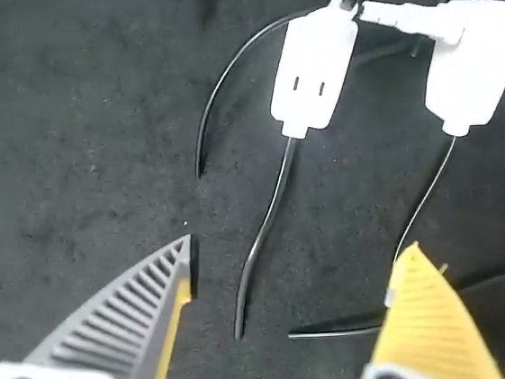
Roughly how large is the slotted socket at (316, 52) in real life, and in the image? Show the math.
Actual size: about 6.3 cm
Endpoints: (295, 137), (329, 2)
Apparent size = sqrt((329 - 295)^2 + (137 - 2)^2) = 139 px
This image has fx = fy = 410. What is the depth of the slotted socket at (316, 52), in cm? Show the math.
Depth = focal length * actual size / apparent size = 410 * 6.3 / 139 = 18.6 cm
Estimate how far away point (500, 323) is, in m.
0.232
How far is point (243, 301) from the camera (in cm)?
24.4
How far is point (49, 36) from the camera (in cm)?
21.9
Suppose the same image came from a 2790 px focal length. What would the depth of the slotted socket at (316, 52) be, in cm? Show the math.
Depth = focal length * actual size / apparent size = 2790 * 6.3 / 139 = 126.5 cm
